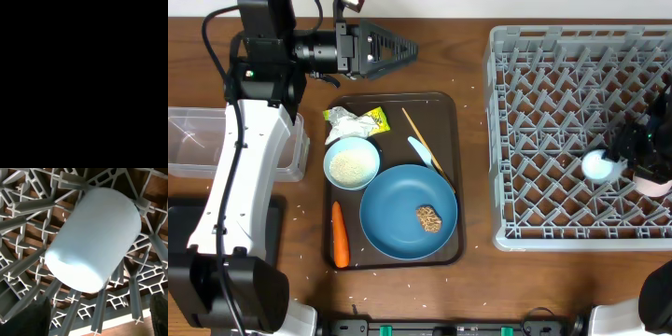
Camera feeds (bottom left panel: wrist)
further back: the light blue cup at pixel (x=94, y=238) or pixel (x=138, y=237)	pixel (x=138, y=237)
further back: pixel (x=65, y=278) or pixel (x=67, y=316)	pixel (x=67, y=316)
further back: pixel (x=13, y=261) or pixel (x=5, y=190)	pixel (x=13, y=261)
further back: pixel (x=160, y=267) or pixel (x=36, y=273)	pixel (x=36, y=273)
